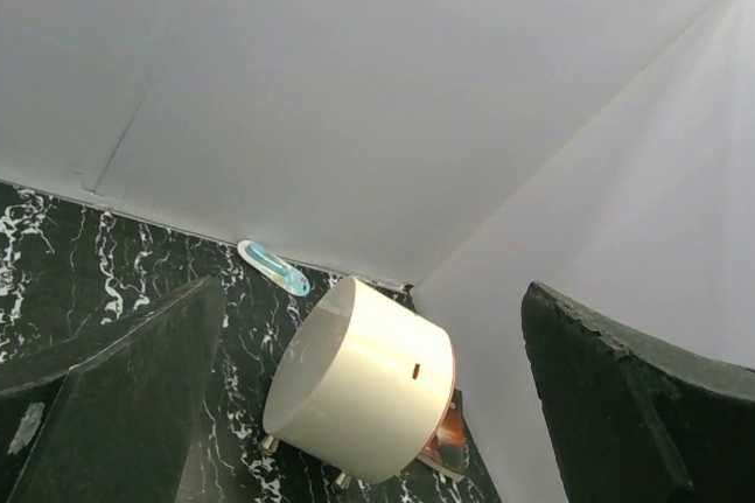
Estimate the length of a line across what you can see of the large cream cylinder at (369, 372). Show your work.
True size ~ 22.4 cm
Opposite edges: (321, 458), (406, 309)
Size in the image = sqrt((406 - 321)**2 + (458 - 309)**2) = 172 px
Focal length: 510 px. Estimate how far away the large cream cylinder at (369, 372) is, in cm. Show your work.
Depth = focal length * true size / size in the image = 510 * 22.4 / 172 = 66.4 cm
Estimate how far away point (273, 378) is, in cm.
78.6
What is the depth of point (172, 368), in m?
0.11
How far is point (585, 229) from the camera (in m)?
1.02
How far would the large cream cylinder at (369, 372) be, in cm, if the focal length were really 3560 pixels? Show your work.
Depth = focal length * true size / size in the image = 3560 * 22.4 / 172 = 463.6 cm
